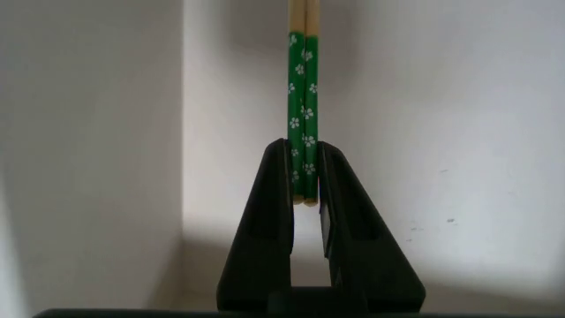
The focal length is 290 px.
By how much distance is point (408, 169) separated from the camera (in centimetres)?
21.0

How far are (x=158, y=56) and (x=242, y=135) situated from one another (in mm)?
77

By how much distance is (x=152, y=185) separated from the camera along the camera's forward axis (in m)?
0.191

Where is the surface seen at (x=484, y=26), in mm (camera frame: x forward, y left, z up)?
(172, -122, 79)

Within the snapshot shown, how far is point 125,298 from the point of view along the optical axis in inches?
7.17

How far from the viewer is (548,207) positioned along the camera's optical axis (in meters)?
0.205

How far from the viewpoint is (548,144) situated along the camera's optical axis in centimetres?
18.9

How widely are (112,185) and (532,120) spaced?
25.6 centimetres

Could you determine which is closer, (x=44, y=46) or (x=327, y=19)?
(x=44, y=46)

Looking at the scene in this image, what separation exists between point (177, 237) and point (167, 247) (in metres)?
0.017

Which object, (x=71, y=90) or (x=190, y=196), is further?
(x=190, y=196)

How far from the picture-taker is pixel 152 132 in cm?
18.0

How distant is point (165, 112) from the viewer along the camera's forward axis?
0.191m

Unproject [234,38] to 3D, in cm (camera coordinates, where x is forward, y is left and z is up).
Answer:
(19.2, 3.1, 8.0)

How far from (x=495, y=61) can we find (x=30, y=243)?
256mm

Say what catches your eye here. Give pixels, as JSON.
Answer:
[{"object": "chopsticks", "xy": [304, 105]}]

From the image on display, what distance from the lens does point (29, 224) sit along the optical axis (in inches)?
4.32

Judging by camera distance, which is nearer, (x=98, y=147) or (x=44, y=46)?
(x=44, y=46)
